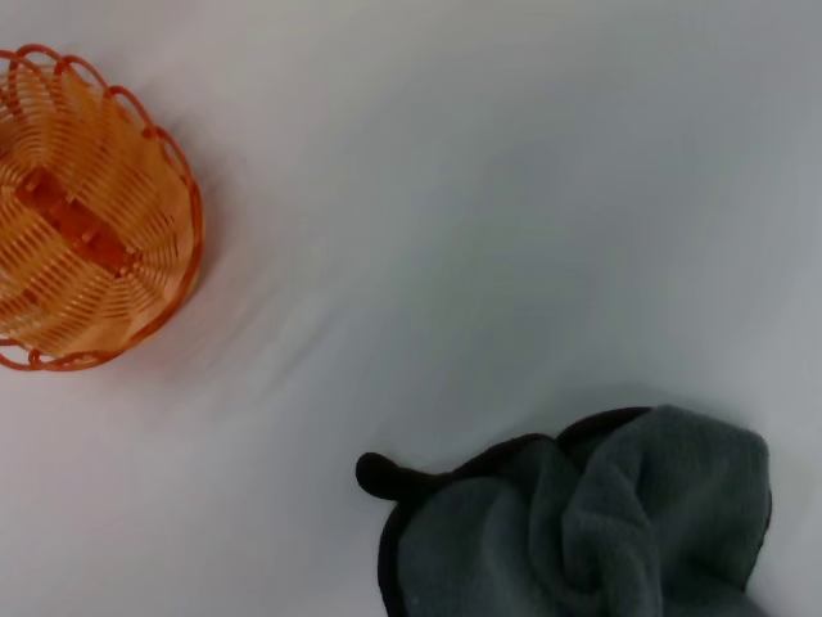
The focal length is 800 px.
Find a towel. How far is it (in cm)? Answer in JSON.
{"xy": [635, 514], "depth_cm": 24.9}
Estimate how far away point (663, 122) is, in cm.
32.8
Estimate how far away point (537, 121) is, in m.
0.33
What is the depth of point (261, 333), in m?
0.33
